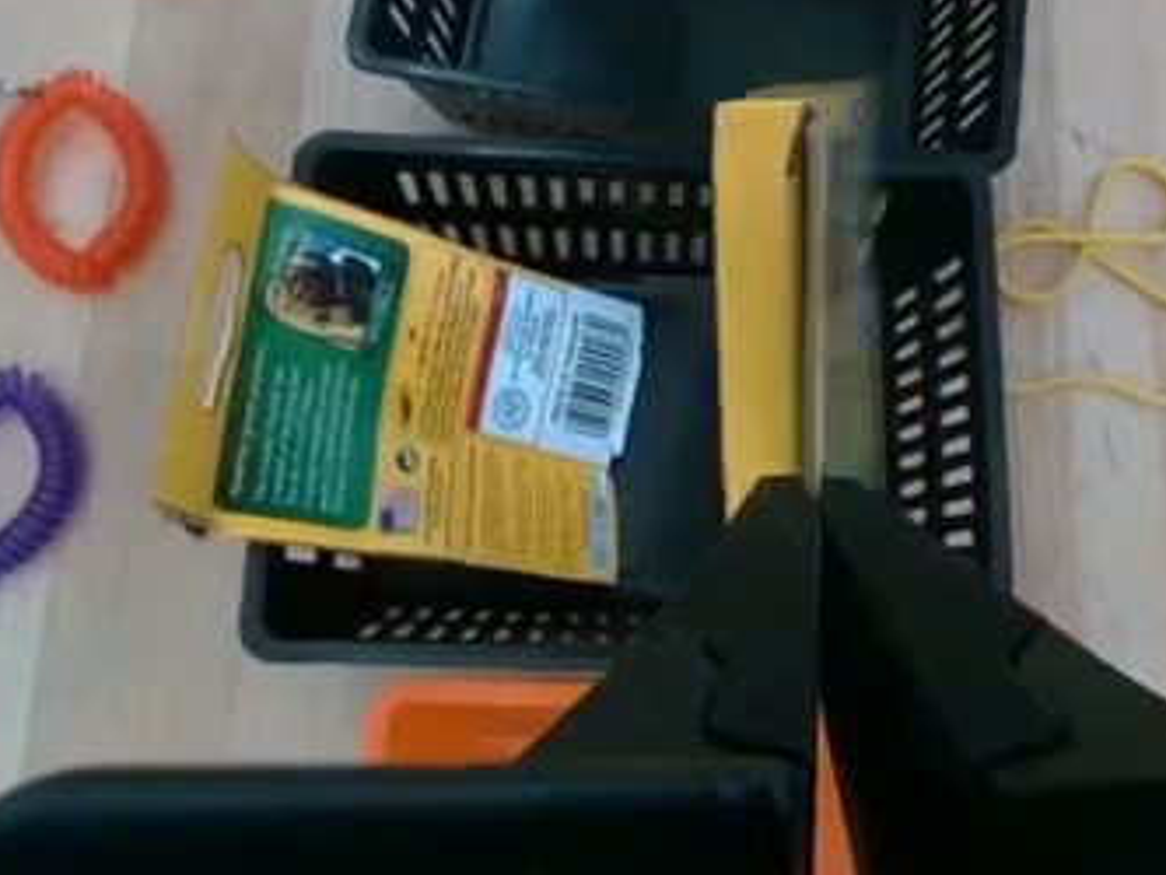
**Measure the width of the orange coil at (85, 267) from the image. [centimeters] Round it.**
5

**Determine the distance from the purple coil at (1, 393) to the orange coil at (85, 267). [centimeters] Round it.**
4

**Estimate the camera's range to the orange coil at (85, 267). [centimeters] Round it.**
29

